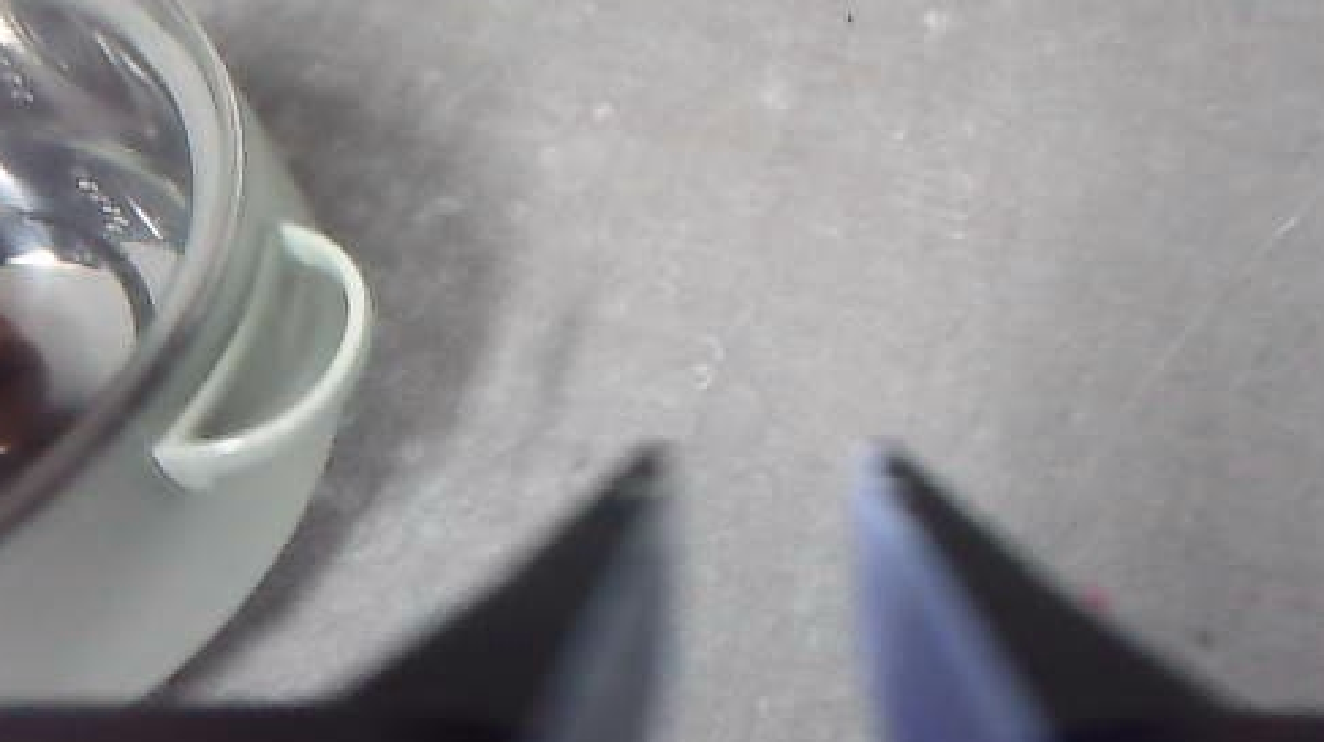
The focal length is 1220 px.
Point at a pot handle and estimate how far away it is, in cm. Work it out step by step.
Location: (197, 457)
Edges: (223, 478), (348, 255)
Span in pixels = sqrt((348 - 223)**2 + (478 - 255)**2) = 256 px
Real span ~ 6.4 cm
Distance = focal length * real span / span in pixels = 1220 * 6.4 / 256 = 30.5 cm
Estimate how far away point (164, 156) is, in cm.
40.0
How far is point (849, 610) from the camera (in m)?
0.41
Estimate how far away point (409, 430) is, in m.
0.44
